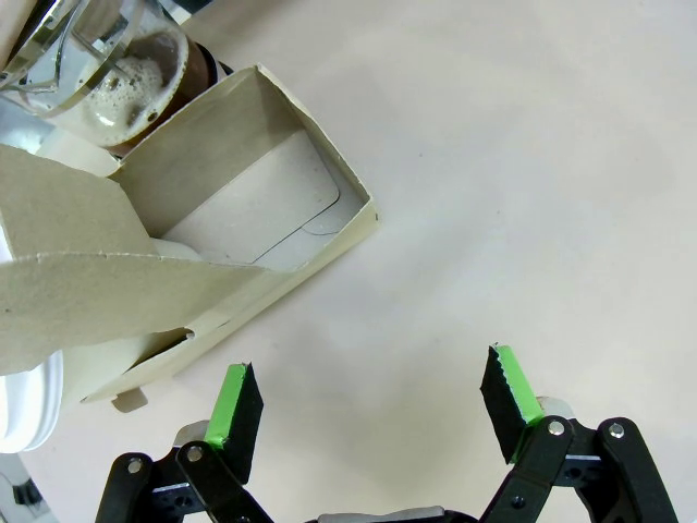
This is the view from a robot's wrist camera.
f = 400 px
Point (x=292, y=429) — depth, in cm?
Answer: About 24.0 centimeters.
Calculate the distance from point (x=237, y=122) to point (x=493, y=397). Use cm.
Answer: About 18.2 centimeters.
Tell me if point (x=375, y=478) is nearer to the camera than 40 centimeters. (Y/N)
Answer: Y.
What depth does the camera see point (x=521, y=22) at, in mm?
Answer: About 235 millimeters.
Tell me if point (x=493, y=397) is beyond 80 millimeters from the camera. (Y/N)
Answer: Y.
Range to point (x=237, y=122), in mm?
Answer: About 201 millimeters.
